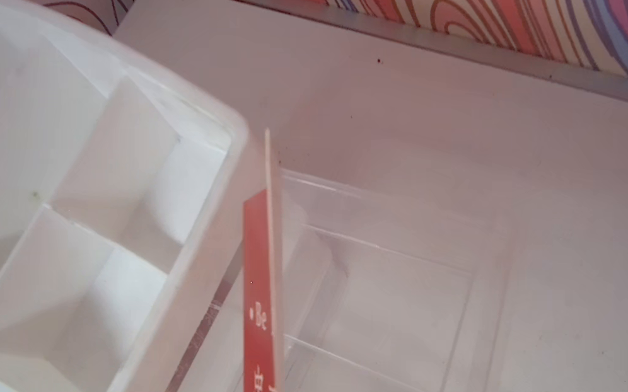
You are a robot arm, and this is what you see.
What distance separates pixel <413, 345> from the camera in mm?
344
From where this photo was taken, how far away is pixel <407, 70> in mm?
454
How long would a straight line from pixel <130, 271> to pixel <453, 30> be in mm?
422
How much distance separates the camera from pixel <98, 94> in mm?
202
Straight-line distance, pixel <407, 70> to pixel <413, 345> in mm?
258
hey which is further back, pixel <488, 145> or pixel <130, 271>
pixel <488, 145>
